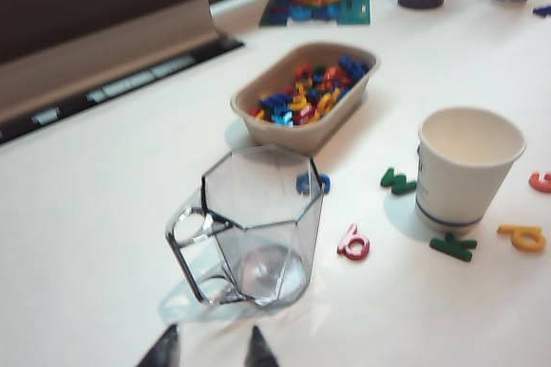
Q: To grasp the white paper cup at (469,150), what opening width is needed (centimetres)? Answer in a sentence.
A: The white paper cup at (469,150) measures 6.4 cm across.
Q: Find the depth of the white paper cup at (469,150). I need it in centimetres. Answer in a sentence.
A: The camera is separated from the white paper cup at (469,150) by 36.0 cm.
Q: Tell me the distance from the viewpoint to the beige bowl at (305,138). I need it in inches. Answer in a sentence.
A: The range from the camera to the beige bowl at (305,138) is 16.8 in.
